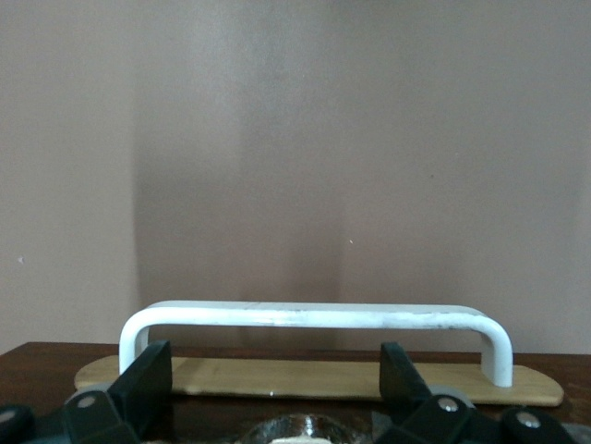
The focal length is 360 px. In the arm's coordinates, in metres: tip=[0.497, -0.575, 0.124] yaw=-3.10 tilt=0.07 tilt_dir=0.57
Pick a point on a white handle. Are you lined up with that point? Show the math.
White handle: at (314, 314)
Going straight down, the gripper lands at: (296, 279)
Error right in the picture ~ 0.018 m
Error up in the picture ~ 0.023 m (as if seen from straight overhead; perspective puts the point's pixel below the landing spot)
Picture right, in the arm's axes = (cos(yaw), sin(yaw)) = (cos(-3.10), sin(-3.10)) = (-0.999, -0.042)
Picture up, in the arm's axes = (-sin(yaw), cos(yaw)) = (0.042, -0.999)
Move = error right * picture right + error up * picture up = 0.018 * (-0.999, -0.042) + 0.023 * (0.042, -0.999) = (-0.017, -0.024) m
Goal = tip + move = (0.497, -0.575) + (-0.017, -0.024) = (0.480, -0.599) m
Distance to move = sqrt((-0.017)**2 + (-0.024)**2) = 0.029 m
Lined up (within 0.02 m)? 0.029 >= 0.02, so no
